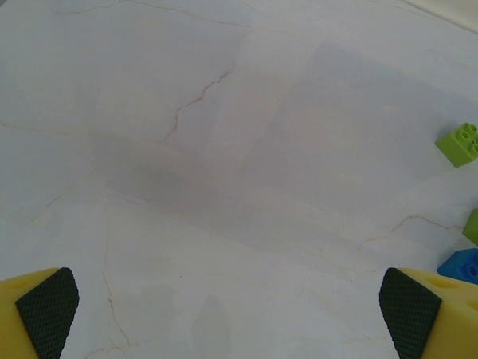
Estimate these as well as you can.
[request] Exercise: find the lateral displacement from the fingertips to the blue brick located at (460,266). Roughly is fine. Reply in plain English.
[reply] Approximately 7 in to the right.
[request] How big is the gap between the gripper tips and the lime green lego brick located at (459,145)? Roughly is fine. Reply in plain English.
[reply] The fingertips are 12 in from the lime green lego brick located at (459,145).
[request] Along the line the hand is pointing, how far ahead of the fingertips does the blue brick located at (460,266) lie? Roughly is fine. Reply in plain English.
[reply] Still 5 in.
